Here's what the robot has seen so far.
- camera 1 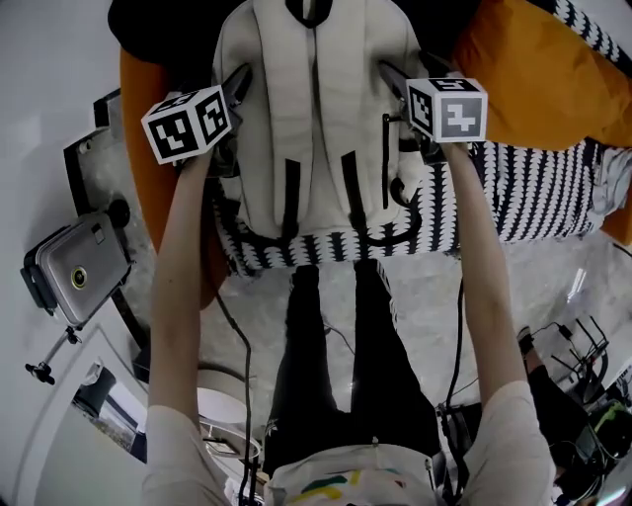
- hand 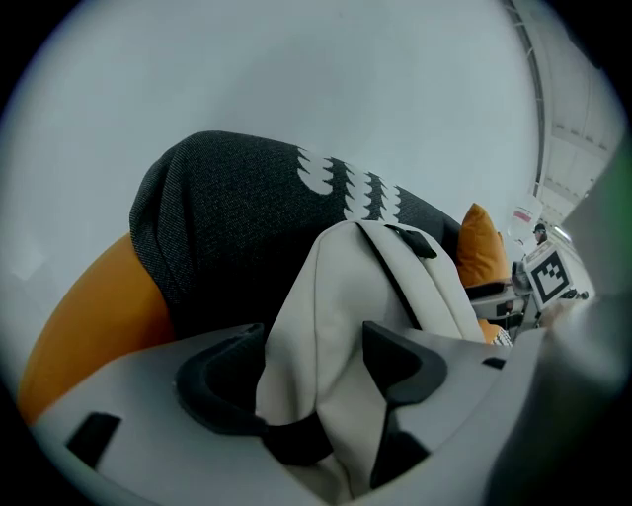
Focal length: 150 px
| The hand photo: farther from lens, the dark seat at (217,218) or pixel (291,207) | Pixel (291,207) |
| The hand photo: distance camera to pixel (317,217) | 17.0 cm |
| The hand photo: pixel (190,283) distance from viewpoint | 11.8 cm |
